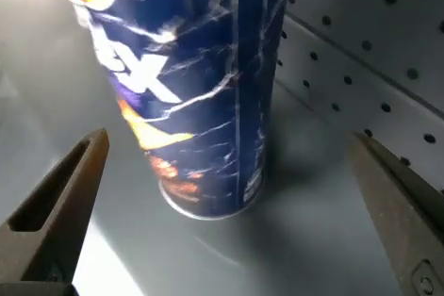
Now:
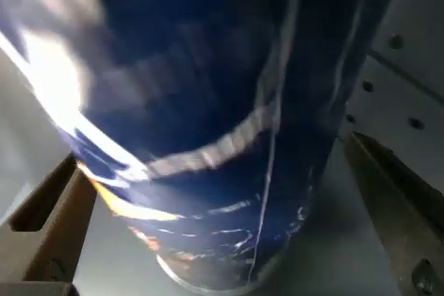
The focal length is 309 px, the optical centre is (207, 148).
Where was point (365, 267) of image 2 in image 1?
[331, 216]
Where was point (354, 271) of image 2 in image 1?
[323, 219]
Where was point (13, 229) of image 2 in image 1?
on the gripper
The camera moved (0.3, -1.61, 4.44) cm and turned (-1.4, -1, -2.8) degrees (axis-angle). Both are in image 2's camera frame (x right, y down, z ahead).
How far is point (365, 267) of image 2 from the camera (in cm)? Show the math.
Same point in image 1: (331, 216)
Lens distortion: small
Corrected for the turn = (331, 216) rotated by (1.4, 1, 2.8) degrees = (333, 215)
Shift in y = 215 - 267 = -52 px
Pixels from centre = 215 - 148 = 67 px
Depth = (focal length · move down - pixels from centre · move ahead) / shift = (309 · (-1.61) - 67 · 4.44) / (-52) = (-497.49 - 297.48) / (-52) = -794.97 / (-52) = 15.3 cm
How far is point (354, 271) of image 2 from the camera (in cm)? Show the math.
Same point in image 1: (323, 219)
Lens distortion: small
Corrected for the turn = (323, 219) rotated by (1.4, 1, 2.8) degrees = (325, 217)
Shift in y = 217 - 271 = -54 px
Pixels from centre = 217 - 148 = 69 px
Depth = (focal length · move down - pixels from centre · move ahead) / shift = (309 · (-1.61) - 69 · 4.44) / (-54) = (-497.49 - 306.36) / (-54) = -803.85 / (-54) = 14.9 cm
